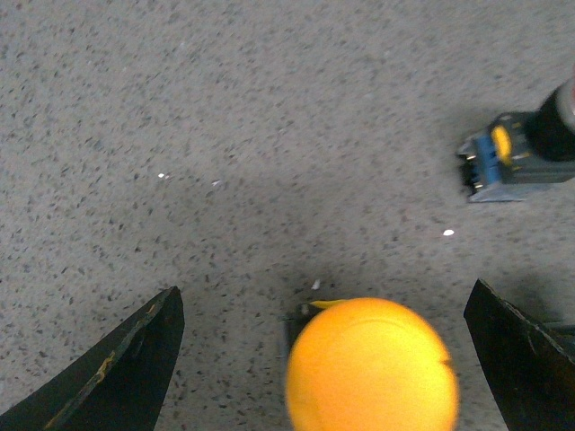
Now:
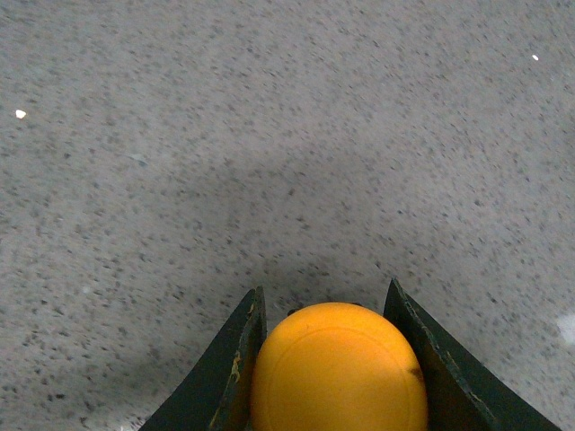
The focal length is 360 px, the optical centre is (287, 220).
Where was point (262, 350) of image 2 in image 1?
on the gripper
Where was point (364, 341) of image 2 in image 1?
moved
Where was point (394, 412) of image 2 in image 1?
moved
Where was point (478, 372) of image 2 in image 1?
on the gripper
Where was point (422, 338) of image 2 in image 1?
on the gripper
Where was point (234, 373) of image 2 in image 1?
on the gripper
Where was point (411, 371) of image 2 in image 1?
on the gripper
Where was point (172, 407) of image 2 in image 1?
on the gripper
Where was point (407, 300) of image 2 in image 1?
on the gripper
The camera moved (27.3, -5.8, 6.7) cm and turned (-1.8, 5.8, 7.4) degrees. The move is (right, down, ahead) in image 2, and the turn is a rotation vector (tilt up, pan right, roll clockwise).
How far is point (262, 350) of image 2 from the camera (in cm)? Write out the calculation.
Match in image 1: it moves with the camera, so can't triangulate
Depth ≈ 8.1 cm
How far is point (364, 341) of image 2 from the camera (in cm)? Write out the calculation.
Match in image 1: it moved, so can't triangulate
Depth ≈ 7.6 cm
